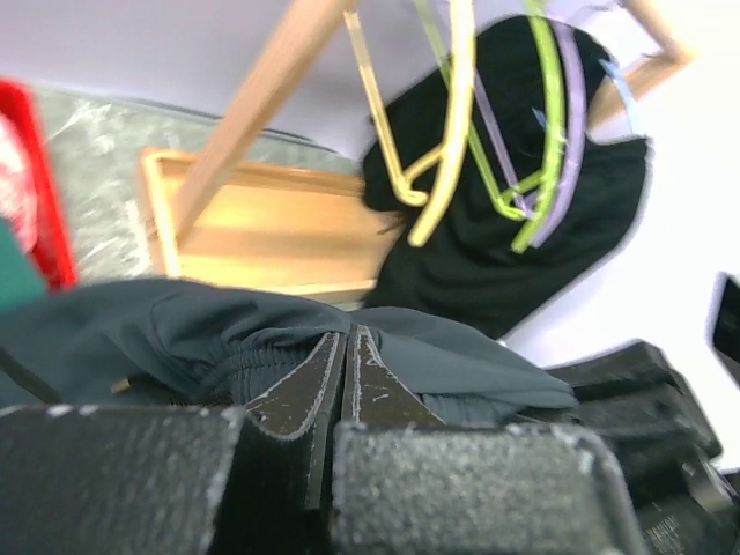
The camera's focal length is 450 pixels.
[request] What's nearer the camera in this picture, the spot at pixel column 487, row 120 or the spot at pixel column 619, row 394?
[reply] spot at pixel column 619, row 394
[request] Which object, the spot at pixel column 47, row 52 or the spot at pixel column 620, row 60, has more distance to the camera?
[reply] spot at pixel column 620, row 60
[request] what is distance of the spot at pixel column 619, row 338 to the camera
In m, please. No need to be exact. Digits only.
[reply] 0.80
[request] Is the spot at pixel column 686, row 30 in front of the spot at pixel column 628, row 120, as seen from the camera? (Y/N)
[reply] Y
